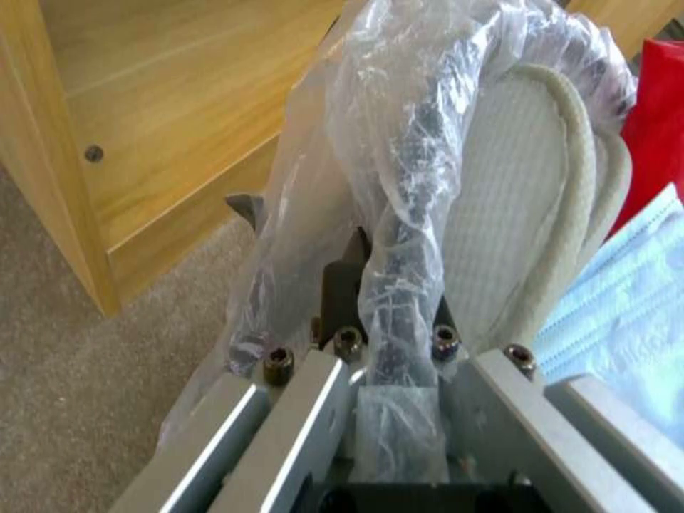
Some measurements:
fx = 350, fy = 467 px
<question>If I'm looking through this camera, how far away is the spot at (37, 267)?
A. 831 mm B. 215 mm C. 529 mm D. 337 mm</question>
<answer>D. 337 mm</answer>
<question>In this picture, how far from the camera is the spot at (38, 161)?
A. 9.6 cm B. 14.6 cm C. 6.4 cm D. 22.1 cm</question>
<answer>D. 22.1 cm</answer>
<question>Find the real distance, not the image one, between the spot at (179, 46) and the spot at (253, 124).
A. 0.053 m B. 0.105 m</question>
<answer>B. 0.105 m</answer>
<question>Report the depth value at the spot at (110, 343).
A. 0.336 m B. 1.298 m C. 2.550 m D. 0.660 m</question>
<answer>A. 0.336 m</answer>
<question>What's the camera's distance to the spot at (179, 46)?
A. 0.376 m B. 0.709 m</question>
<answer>A. 0.376 m</answer>
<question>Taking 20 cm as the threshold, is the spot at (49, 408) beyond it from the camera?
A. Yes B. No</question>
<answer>A. Yes</answer>
